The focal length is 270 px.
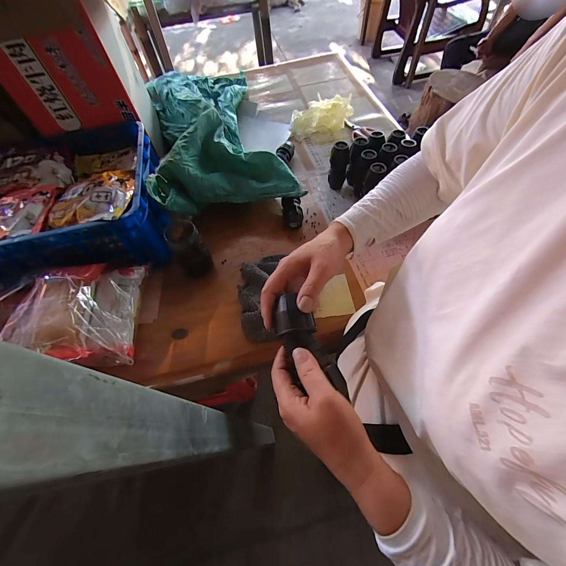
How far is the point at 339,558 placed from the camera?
3.083 feet

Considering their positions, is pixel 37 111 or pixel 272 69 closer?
pixel 37 111

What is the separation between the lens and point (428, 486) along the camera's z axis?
290 millimetres

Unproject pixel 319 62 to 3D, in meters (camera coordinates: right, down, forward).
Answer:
(0.156, -0.942, 1.151)

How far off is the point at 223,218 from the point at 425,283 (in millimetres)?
542

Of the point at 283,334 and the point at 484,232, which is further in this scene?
the point at 283,334

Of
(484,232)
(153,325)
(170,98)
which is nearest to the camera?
(484,232)

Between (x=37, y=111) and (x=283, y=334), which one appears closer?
(x=283, y=334)

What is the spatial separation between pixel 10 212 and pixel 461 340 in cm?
77.5

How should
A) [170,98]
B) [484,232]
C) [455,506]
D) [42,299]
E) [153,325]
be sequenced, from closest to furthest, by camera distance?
[484,232] → [455,506] → [42,299] → [153,325] → [170,98]

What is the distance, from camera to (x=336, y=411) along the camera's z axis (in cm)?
23.4

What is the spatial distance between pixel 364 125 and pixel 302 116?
20.7cm

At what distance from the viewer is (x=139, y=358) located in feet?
1.710

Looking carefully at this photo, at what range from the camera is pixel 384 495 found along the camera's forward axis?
0.720ft

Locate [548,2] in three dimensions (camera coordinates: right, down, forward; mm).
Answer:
(1528, -1613, 1546)

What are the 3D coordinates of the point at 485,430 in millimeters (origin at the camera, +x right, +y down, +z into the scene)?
(138, 101, 183)

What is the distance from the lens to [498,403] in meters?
0.178

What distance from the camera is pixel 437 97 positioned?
62.71 inches

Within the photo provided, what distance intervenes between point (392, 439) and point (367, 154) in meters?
0.563

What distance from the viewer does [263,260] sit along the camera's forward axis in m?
0.602

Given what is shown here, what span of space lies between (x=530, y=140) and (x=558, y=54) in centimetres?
6.0

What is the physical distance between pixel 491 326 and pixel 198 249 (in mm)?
481

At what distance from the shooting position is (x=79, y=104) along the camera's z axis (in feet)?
2.043
